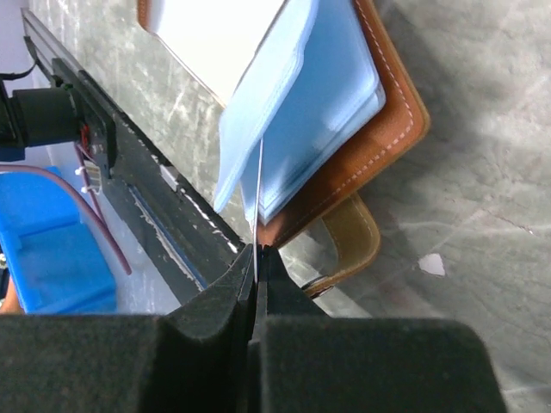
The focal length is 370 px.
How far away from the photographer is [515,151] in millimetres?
105

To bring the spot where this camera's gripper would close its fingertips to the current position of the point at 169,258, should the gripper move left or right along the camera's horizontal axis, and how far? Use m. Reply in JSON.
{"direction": "left", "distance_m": 0.088}

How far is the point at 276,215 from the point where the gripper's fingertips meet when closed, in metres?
0.02

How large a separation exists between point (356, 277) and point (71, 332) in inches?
5.72

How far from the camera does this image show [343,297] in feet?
0.57

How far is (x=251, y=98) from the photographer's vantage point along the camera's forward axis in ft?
0.46

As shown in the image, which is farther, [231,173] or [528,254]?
[231,173]

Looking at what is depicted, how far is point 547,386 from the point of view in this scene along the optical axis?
0.373ft

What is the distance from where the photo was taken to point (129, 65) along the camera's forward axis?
12.22 inches

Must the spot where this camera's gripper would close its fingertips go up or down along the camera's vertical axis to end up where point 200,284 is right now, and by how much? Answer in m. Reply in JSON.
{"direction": "down", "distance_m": 0.044}

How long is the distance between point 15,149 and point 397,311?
403 millimetres

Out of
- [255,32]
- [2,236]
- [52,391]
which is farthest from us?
[2,236]

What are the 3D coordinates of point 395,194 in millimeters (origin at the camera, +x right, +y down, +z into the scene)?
(45, -5, 139)

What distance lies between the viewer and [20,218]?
559 millimetres

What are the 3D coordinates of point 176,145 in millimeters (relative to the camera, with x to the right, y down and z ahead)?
(-73, -45, 277)

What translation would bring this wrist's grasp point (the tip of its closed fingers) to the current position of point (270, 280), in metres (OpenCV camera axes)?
(0.004, 0.002, -0.047)

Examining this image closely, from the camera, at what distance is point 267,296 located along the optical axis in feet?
0.30

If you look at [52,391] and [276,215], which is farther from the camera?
[276,215]

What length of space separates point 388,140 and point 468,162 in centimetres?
2.8

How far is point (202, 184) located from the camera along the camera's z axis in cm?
25.8

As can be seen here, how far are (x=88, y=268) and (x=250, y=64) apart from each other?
482 millimetres

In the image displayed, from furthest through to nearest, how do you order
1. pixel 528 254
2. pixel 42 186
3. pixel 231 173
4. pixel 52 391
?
1. pixel 42 186
2. pixel 231 173
3. pixel 528 254
4. pixel 52 391

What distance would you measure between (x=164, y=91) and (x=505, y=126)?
0.756 ft

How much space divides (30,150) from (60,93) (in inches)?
12.94

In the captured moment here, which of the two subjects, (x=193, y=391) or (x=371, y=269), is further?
(x=371, y=269)

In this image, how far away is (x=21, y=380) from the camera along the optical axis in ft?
0.10

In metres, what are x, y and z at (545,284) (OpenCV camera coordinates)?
(0.079, 0.023, 0.108)
